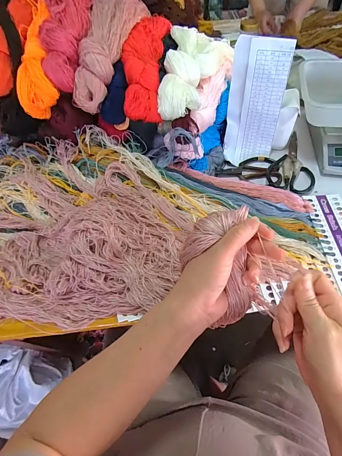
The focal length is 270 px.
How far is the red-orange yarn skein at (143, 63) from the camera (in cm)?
58.8
